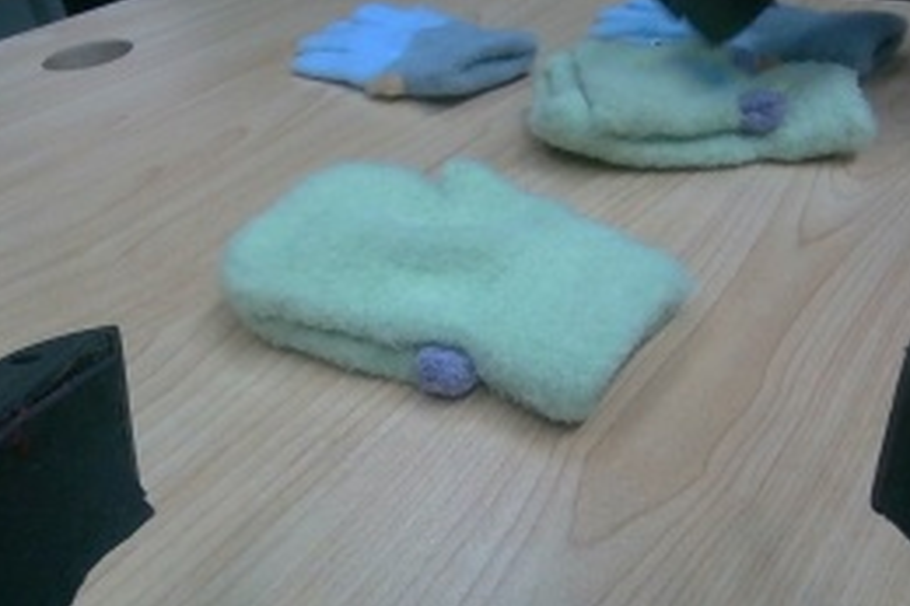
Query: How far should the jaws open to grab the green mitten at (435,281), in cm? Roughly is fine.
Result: around 11 cm
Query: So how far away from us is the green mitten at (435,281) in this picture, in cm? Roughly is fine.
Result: around 19 cm
